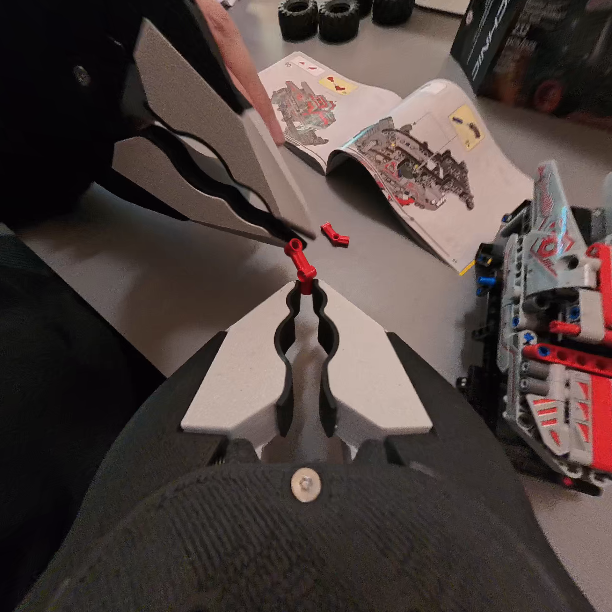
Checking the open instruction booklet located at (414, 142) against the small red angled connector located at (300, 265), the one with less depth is the small red angled connector.
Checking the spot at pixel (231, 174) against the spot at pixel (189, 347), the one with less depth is the spot at pixel (231, 174).
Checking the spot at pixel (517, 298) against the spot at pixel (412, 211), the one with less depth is the spot at pixel (517, 298).
